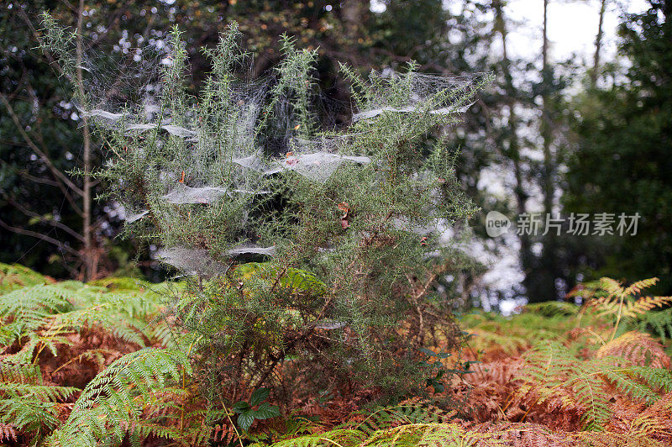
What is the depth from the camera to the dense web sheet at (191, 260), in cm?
155.0
